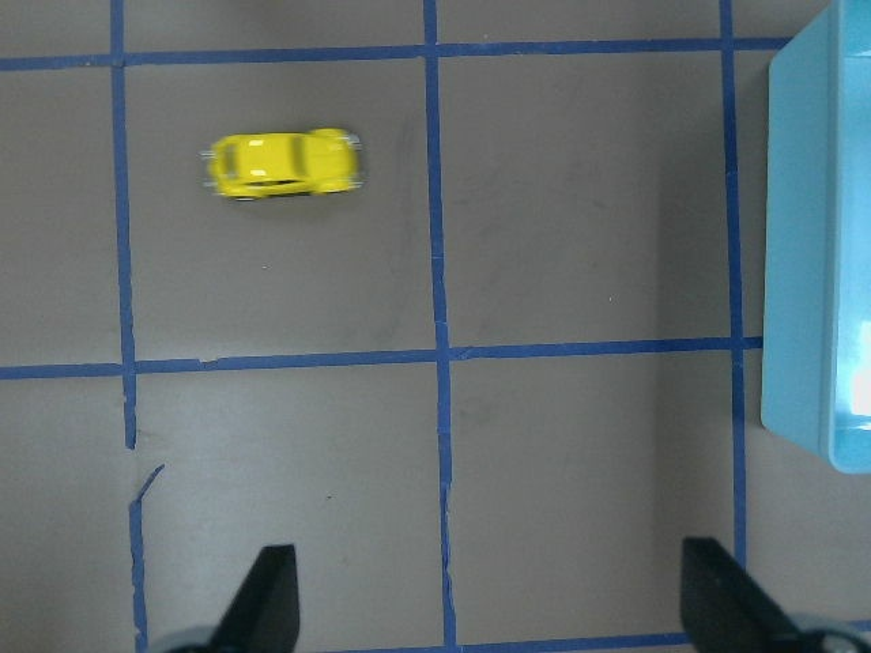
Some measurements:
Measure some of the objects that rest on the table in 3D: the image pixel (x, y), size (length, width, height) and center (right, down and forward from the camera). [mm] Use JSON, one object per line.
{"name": "yellow toy car", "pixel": [321, 161], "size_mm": [113, 46, 29], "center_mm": [-114, -121, 477]}

